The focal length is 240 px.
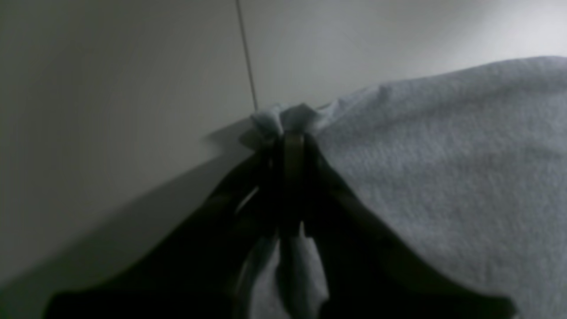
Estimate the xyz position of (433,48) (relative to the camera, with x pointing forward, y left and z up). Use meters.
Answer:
(0.138, -0.084, 0.065)

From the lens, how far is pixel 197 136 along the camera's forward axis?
0.116 m

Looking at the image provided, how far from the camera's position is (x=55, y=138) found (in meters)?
0.107

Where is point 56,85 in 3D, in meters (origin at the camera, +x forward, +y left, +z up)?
(0.107, 0.105, 0.035)

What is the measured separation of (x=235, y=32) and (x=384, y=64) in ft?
0.268

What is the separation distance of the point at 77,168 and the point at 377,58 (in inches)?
6.25

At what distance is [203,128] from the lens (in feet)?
0.383

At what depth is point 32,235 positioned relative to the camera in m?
0.104

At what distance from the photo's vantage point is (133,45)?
113 mm

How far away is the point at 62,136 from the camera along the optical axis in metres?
0.108

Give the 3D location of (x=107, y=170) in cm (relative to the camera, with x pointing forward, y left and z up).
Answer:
(10.9, 8.3, -0.4)

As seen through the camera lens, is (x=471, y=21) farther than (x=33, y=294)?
Yes

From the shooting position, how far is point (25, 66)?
0.105m

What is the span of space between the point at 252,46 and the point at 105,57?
0.069 m

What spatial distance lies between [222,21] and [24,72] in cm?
9.2

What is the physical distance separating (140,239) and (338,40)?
0.141 m

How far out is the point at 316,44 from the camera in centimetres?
12.9

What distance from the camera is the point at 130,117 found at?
0.368ft

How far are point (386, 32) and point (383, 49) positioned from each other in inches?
0.40
